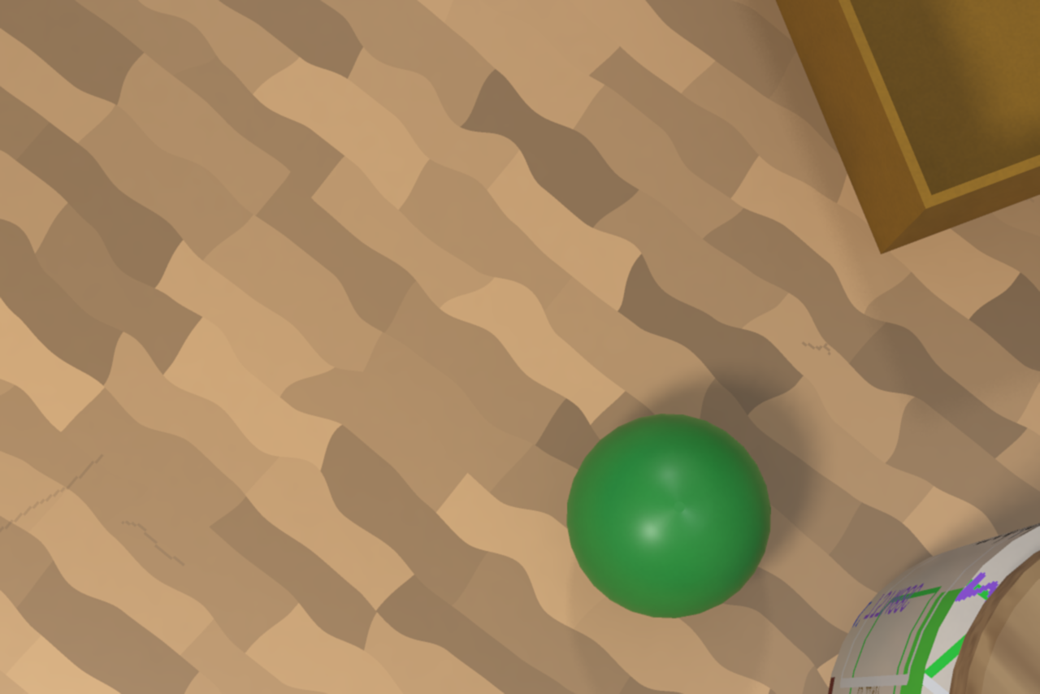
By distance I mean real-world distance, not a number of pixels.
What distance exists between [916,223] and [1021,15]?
63 millimetres

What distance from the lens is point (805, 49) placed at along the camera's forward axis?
0.468m

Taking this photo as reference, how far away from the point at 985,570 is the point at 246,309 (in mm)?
170

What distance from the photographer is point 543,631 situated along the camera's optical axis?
454 millimetres

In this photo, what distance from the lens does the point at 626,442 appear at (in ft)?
1.408

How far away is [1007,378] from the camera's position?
46.6 centimetres

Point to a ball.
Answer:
[669,516]

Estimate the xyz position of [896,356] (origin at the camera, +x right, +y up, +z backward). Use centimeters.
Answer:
(7.8, -0.2, -46.6)

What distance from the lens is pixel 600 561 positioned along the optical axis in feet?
1.401

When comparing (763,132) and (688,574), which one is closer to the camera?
(688,574)

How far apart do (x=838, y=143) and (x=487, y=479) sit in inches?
4.00

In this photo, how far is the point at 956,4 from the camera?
0.475 meters

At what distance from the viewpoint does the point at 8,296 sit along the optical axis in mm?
461

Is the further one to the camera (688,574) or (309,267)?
(309,267)

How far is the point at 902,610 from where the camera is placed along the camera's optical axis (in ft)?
1.332

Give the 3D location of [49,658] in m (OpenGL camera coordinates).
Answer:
(-0.094, -0.062, -0.450)

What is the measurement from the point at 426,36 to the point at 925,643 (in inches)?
6.94
